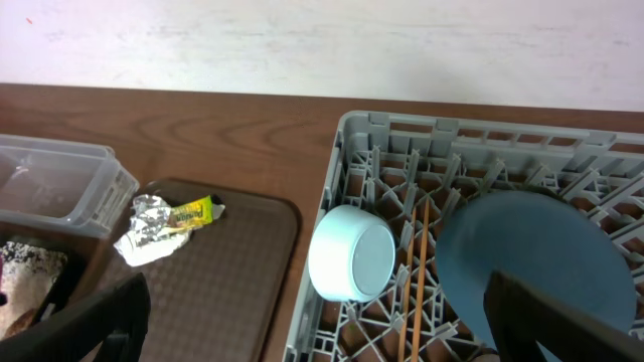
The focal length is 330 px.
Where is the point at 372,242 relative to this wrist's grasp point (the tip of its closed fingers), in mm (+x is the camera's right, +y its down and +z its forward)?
(62, 38, 281)

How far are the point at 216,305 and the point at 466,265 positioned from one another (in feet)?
1.100

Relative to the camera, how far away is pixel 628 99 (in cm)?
51.7

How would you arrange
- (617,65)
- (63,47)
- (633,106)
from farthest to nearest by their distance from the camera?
1. (63,47)
2. (633,106)
3. (617,65)

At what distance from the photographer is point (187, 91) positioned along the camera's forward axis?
2.306ft

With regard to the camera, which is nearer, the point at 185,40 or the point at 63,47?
the point at 185,40

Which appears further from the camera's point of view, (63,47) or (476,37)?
(63,47)

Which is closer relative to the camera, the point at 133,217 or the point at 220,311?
the point at 220,311

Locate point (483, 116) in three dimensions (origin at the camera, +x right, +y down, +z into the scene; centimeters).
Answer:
(28.9, -11.1, 57.1)

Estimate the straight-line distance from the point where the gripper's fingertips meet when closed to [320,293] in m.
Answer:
0.298

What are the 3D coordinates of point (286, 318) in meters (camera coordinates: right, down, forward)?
(-0.045, 0.189, 0.443)

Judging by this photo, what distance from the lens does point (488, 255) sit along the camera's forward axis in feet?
1.159

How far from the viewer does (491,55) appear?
499 millimetres

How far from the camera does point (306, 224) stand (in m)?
0.511

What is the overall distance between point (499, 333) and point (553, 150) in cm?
45.6

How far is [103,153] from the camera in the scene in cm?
52.1

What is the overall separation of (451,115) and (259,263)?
1.364ft

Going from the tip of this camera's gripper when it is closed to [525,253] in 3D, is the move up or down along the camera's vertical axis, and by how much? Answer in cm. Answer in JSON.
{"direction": "down", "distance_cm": 4.5}

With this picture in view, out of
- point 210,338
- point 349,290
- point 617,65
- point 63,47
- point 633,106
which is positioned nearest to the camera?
point 349,290

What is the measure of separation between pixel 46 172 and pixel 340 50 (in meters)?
0.607

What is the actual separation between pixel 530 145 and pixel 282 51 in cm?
41.4

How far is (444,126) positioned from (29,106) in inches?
35.39

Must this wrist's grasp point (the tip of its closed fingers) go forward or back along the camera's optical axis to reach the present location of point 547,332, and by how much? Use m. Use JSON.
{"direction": "back", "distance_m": 0.026}

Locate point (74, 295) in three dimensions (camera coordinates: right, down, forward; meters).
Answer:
(-0.373, 0.177, 0.494)

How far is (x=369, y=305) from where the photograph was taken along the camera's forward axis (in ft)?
1.406

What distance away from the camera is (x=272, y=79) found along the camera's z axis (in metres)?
0.628

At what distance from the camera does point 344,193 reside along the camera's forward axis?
50.6cm
